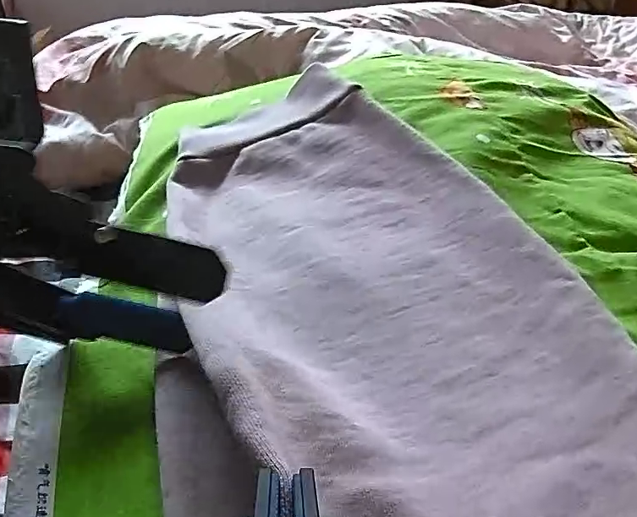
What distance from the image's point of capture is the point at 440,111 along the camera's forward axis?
0.406 meters

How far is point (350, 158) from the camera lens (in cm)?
33.1

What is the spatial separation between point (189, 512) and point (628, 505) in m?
0.163

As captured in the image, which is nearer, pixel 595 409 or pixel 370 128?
pixel 595 409

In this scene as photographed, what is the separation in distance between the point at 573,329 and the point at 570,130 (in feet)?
0.840

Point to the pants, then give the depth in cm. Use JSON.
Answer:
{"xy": [449, 340], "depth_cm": 22.3}

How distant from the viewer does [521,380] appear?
0.203m

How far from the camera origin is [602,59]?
1092 millimetres

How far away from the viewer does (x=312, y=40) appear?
29.08 inches

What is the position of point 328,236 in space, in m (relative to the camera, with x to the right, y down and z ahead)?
(0.005, -0.012, 0.276)

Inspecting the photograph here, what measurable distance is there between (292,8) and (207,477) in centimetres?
204.1

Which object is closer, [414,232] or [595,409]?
[595,409]

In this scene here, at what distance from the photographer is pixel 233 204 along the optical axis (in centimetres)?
31.4

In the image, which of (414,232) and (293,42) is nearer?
(414,232)

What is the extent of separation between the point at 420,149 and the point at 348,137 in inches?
2.01

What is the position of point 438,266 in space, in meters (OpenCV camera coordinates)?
(0.059, 0.003, 0.254)

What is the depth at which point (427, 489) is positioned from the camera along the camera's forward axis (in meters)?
0.163

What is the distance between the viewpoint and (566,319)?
0.221 m

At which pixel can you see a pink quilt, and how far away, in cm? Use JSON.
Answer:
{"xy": [534, 45], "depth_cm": 106.2}
